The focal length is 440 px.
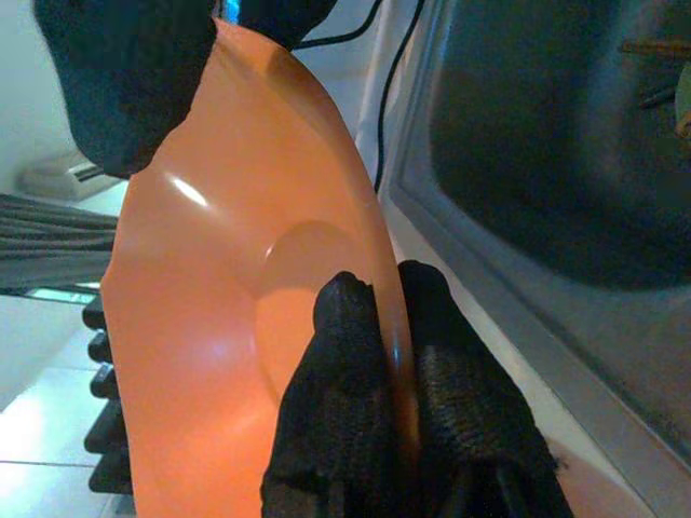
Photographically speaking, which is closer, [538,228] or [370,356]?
[370,356]

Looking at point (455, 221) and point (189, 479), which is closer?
point (189, 479)

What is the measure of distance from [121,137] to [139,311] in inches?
6.83

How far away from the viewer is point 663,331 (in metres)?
0.13

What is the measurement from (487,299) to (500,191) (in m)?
0.14

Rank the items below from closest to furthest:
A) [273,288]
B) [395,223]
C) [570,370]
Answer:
1. [570,370]
2. [273,288]
3. [395,223]

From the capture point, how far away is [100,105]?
6.9cm

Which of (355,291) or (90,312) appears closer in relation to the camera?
(355,291)

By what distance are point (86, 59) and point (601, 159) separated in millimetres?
396

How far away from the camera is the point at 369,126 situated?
49.0cm

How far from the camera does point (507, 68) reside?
390mm

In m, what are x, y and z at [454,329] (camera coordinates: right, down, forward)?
(0.017, 0.011, 0.070)

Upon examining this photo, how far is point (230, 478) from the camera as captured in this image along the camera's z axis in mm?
198

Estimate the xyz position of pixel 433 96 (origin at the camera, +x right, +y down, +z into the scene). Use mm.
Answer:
(78, -150, 394)

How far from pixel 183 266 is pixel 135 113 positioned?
15.8 centimetres

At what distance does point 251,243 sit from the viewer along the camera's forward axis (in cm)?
20.1

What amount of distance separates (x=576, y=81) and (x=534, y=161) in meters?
0.10

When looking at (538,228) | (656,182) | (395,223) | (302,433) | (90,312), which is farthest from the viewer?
(90,312)

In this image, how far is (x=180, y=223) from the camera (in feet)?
0.69

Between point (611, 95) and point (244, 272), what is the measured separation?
36.3 centimetres

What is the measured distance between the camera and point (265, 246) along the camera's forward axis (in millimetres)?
197

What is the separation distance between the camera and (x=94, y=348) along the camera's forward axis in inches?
25.47

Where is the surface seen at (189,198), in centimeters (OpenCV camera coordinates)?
(-7.4, -2.9, 20.2)
